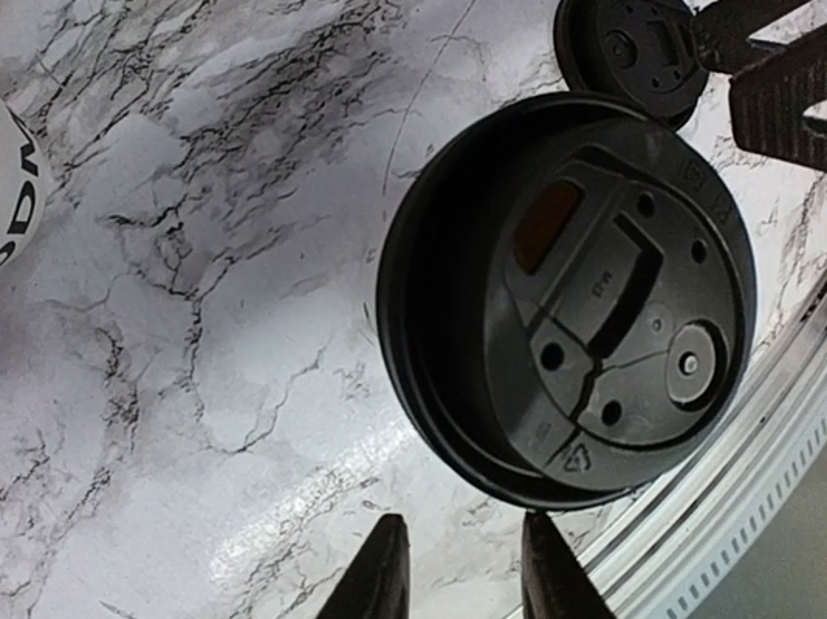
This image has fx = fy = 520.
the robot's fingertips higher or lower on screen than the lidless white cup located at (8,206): lower
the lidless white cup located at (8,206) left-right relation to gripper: left
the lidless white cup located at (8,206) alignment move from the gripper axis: 138 millimetres to the left; 54 millimetres up
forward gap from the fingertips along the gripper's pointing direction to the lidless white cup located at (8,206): 50 millimetres
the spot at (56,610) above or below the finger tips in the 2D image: below
